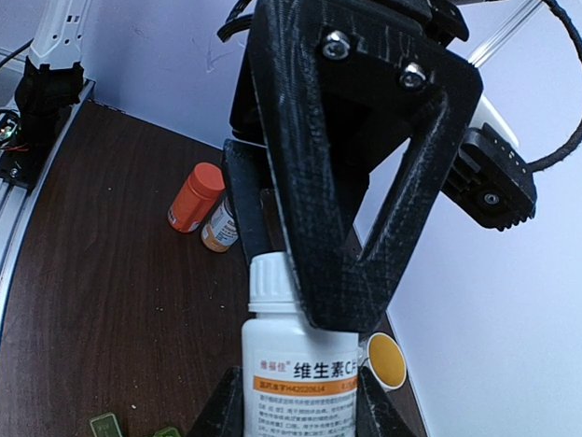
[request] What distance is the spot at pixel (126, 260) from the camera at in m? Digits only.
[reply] 0.384
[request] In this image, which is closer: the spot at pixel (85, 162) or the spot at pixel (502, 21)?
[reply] spot at pixel (85, 162)
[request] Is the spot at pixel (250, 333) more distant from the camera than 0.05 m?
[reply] Yes
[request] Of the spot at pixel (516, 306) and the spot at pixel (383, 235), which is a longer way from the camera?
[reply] spot at pixel (516, 306)
